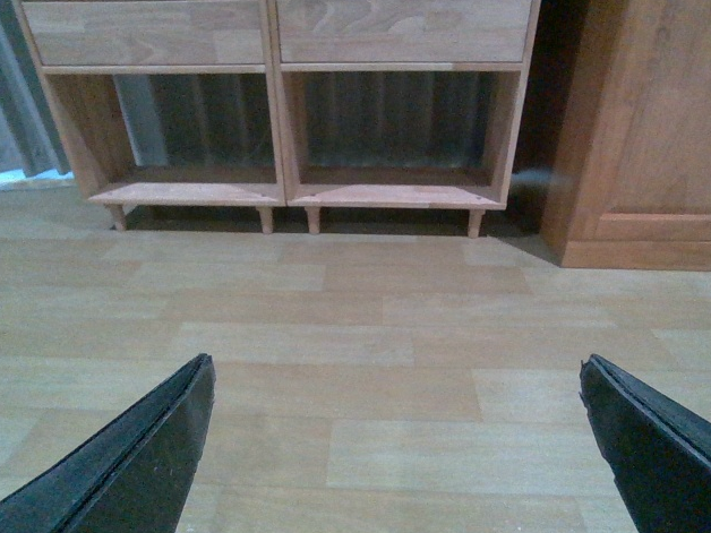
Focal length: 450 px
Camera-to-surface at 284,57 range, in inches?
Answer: 42.2
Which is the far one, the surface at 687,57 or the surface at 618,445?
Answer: surface at 687,57
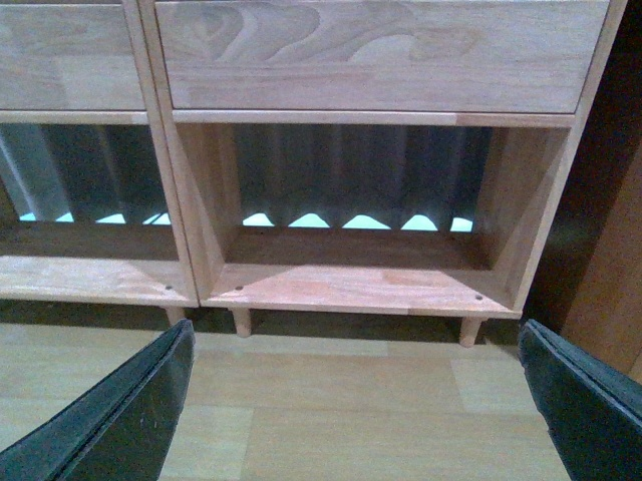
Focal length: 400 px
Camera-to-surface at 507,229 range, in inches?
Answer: 29.1
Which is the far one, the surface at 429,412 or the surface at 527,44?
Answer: surface at 429,412
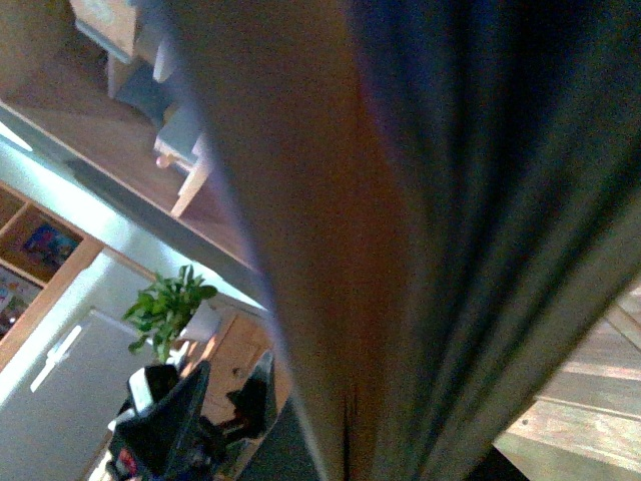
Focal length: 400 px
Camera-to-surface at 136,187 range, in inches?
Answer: 30.9
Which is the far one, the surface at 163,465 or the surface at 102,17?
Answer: surface at 102,17
